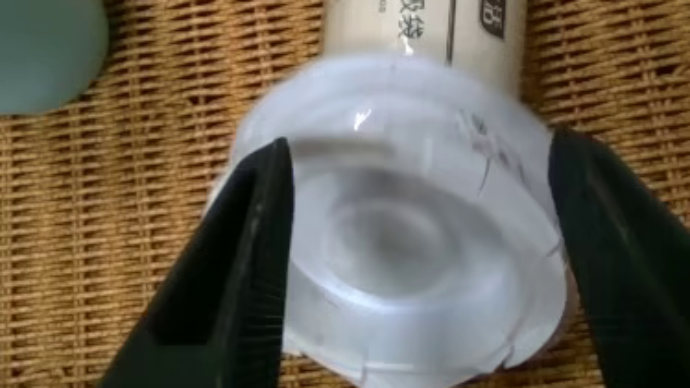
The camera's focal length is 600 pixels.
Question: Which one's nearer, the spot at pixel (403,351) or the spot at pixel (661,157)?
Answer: The spot at pixel (403,351), by the look of it.

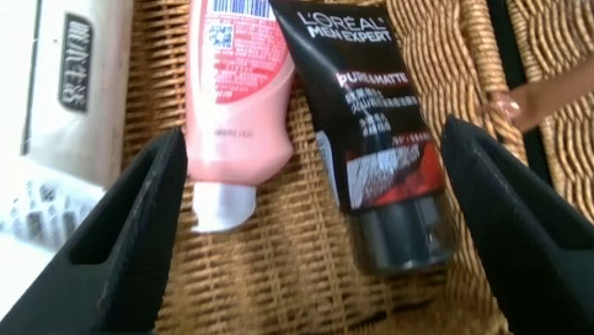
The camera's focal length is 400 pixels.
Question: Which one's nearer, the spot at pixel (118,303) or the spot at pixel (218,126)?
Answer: The spot at pixel (118,303), by the look of it.

